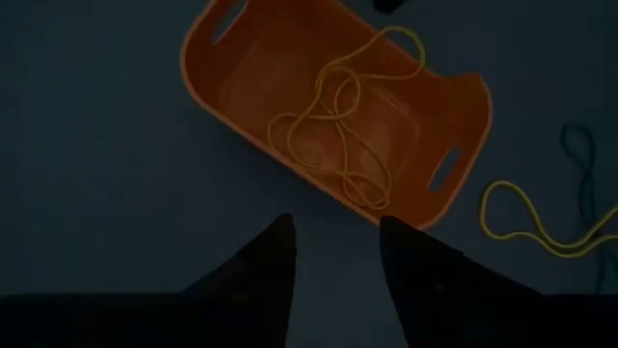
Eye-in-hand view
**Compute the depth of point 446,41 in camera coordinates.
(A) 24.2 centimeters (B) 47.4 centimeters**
A

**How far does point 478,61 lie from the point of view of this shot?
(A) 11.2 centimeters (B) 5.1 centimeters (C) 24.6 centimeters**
C

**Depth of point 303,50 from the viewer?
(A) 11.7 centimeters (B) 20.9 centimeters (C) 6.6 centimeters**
B

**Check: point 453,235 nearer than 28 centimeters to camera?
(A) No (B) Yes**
B

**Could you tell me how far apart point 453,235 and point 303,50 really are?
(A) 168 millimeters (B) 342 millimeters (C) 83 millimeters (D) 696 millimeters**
A

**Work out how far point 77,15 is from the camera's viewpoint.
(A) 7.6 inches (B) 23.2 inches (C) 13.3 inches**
A

